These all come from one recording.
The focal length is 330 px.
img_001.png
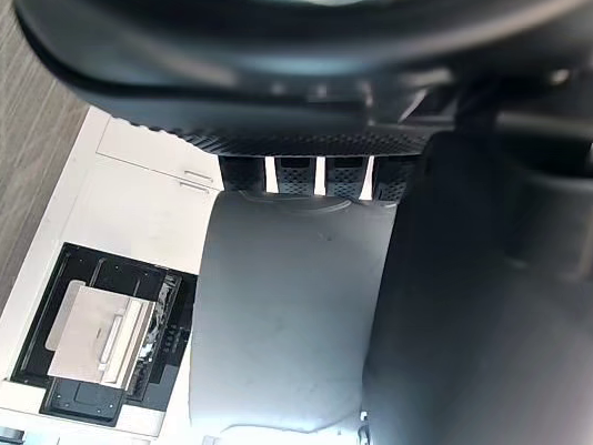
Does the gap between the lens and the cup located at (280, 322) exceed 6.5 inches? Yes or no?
no
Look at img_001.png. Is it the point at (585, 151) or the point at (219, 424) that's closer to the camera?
the point at (585, 151)
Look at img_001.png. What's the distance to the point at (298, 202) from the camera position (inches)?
roughly 3.4 inches
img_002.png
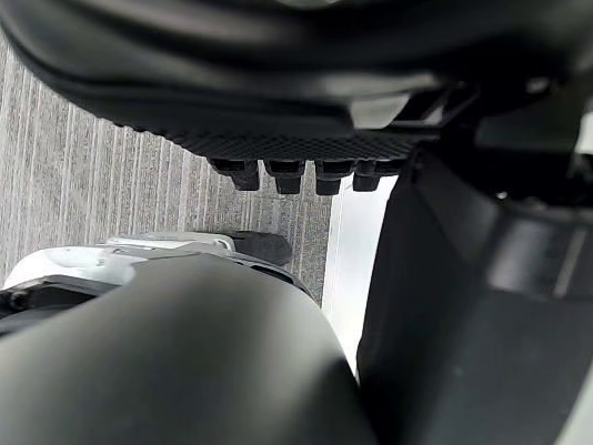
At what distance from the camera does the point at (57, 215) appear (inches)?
roughly 22.5 inches
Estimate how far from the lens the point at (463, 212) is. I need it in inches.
roughly 1.8 inches
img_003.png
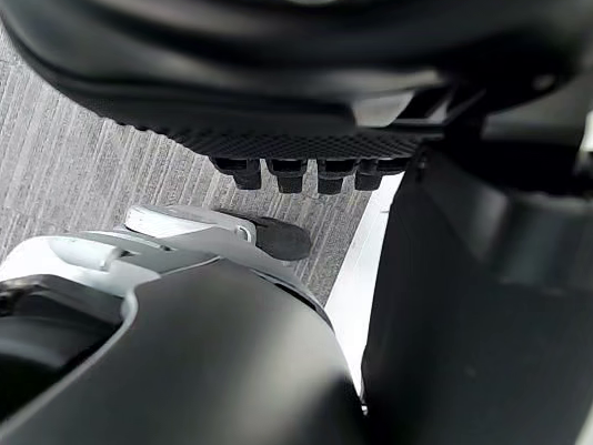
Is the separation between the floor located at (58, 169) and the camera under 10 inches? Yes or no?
no
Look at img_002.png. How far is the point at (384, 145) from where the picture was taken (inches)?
roughly 2.8 inches
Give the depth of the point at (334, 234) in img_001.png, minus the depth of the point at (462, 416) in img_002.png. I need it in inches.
1.2 inches
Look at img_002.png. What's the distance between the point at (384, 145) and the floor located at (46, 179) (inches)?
roughly 26.3 inches
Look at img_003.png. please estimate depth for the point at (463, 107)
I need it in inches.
roughly 2.1 inches
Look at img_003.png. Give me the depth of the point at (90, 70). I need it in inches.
roughly 2.0 inches
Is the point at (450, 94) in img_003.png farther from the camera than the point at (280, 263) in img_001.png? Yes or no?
no
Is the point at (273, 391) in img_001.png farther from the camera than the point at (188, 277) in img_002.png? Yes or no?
no
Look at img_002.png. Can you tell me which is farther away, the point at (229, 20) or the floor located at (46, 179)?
the floor located at (46, 179)
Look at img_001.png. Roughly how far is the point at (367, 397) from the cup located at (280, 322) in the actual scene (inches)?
roughly 0.9 inches
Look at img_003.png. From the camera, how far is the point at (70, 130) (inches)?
roughly 22.2 inches
